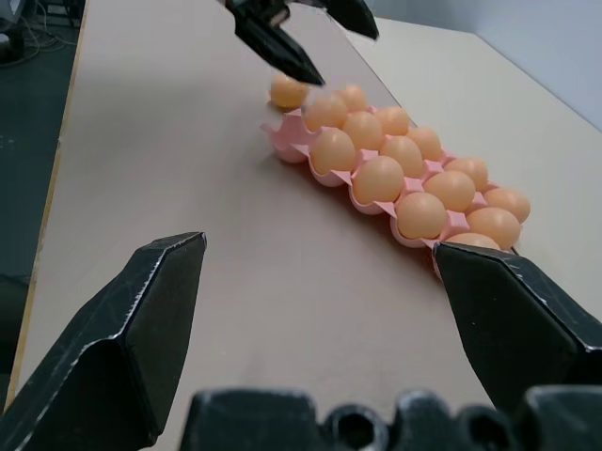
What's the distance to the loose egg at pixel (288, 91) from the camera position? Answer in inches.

15.2 in.

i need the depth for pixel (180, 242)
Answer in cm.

The depth is 8.3 cm.

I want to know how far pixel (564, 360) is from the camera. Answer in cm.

Depth: 5.9 cm.

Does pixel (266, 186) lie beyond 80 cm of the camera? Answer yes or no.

No.

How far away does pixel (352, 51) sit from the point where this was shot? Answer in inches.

Close to 23.1 in.

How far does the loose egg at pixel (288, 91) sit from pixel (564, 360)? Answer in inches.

It comes to 14.5 in.

